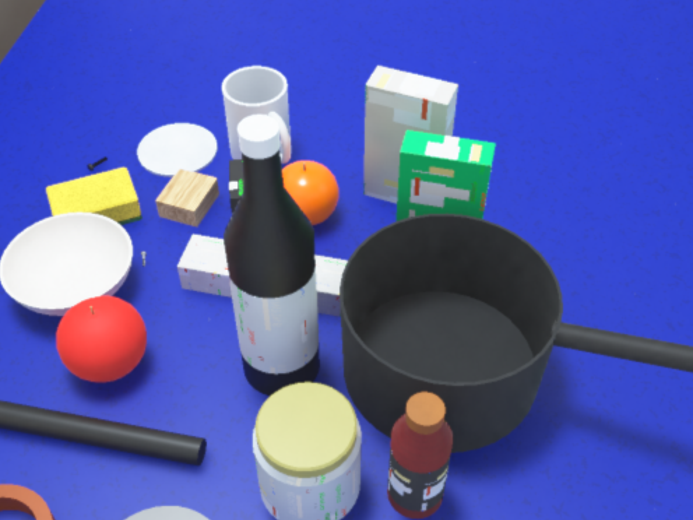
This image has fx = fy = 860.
**Question:** Estimate how far pixel [376, 183] lies from the coaster located at [176, 150] in the physical scene.
A: 21.7 inches
B: 10.2 inches
**Answer:** B

**Question:** Estimate how far the bottle located at [419, 457] lies from pixel [458, 334] in the physical scene.
A: 8.9 inches
B: 4.1 inches
**Answer:** A

**Question:** Estimate how far the bowl located at [66, 262] lies from pixel [193, 273] in the physical scene.
A: 1.8 inches
B: 3.3 inches
C: 6.0 inches
**Answer:** C

**Question:** Estimate how far pixel [382, 424] lies from pixel [344, 127] in the physical scene.
A: 17.6 inches
B: 8.9 inches
**Answer:** A

**Question:** Estimate how far pixel [169, 253] lies from pixel [281, 424] in the physical scene.
A: 13.1 inches
B: 39.5 inches
C: 22.7 inches
**Answer:** A

**Question:** I want to know how far pixel [376, 183] is from the camera.
A: 39.3 inches
B: 22.9 inches
C: 115.8 inches
D: 67.5 inches
**Answer:** A

**Question:** Which sits further from the lens, the coaster located at [176, 150] or the bottle located at [419, 457]?
A: the coaster
B: the bottle
**Answer:** A

**Question:** Who's closer to the camera, the bowl located at [66, 262] or pixel [344, 127]?
A: the bowl located at [66, 262]
B: pixel [344, 127]
**Answer:** A

